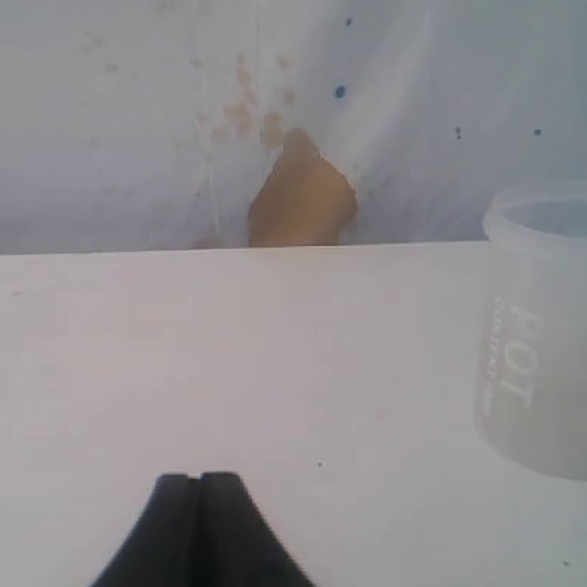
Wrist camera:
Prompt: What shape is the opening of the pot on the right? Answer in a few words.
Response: Round

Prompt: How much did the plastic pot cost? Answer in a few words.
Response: Can't tell from the photo

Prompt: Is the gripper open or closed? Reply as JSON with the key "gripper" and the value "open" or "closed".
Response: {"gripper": "closed"}

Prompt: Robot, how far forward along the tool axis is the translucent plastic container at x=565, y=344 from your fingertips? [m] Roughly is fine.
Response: 0.24 metres.

